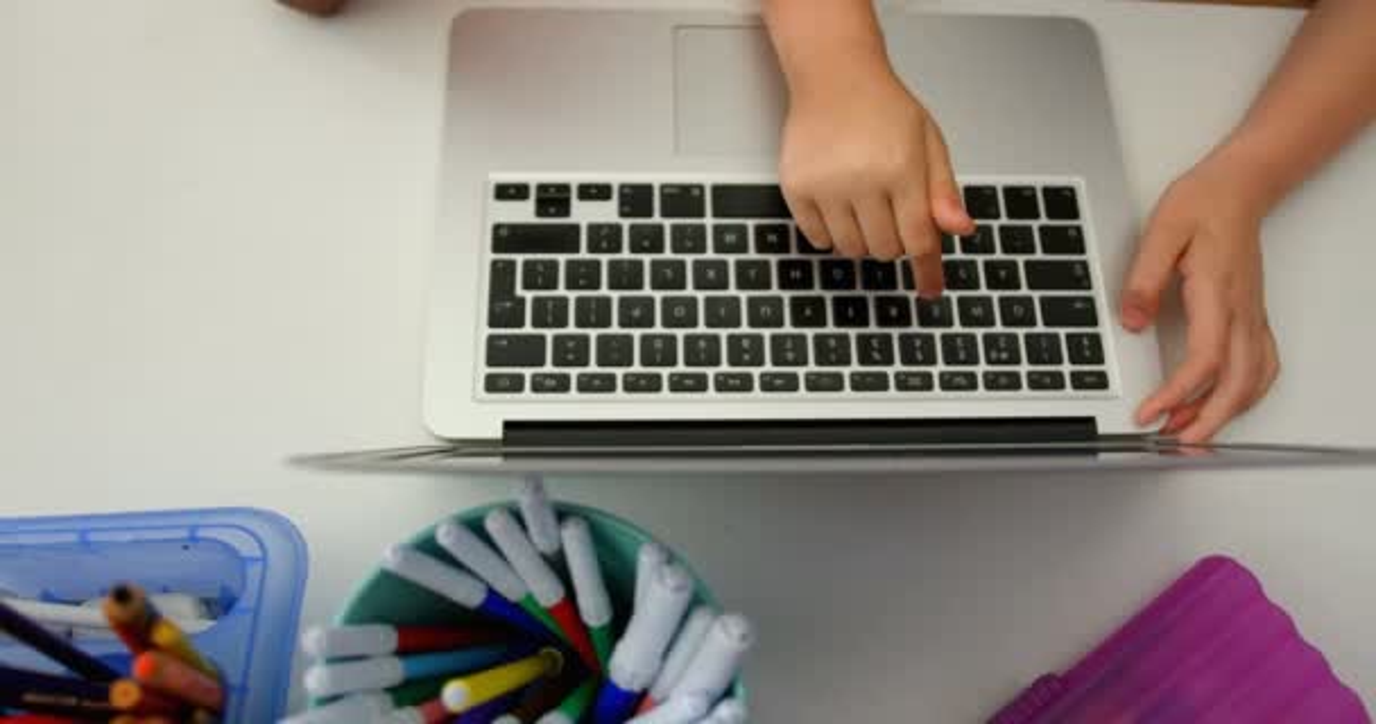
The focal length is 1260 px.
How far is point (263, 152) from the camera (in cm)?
56.4
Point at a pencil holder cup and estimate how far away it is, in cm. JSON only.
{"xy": [444, 612], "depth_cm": 44.4}
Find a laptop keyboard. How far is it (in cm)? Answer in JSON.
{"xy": [779, 299], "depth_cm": 52.7}
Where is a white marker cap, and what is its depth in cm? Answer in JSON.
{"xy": [650, 630], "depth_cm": 39.2}
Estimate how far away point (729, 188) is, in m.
0.55
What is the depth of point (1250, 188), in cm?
56.2
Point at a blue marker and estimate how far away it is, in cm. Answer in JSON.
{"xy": [401, 668], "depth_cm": 40.9}
